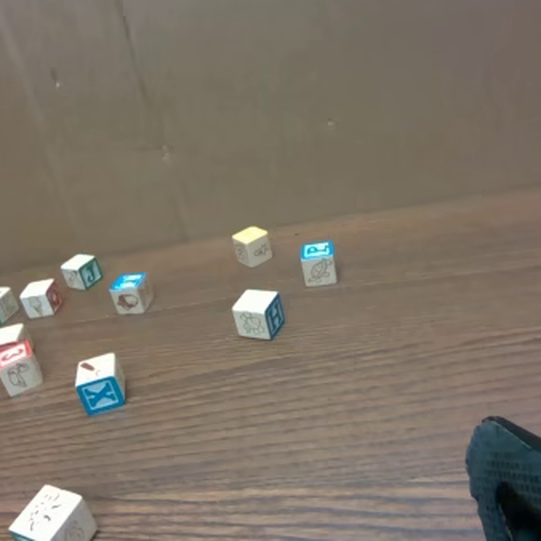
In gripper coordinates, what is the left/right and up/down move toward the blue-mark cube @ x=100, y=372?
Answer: 9.5 centimeters left, then 17.8 centimeters down
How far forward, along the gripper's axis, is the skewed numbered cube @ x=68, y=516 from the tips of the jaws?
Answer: 12.5 centimeters
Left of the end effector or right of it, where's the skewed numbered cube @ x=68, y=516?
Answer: Left
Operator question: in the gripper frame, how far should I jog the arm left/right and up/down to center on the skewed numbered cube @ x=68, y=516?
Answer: 8.5 centimeters left, then 17.9 centimeters down
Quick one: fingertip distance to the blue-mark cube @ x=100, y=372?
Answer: 32.2 centimeters
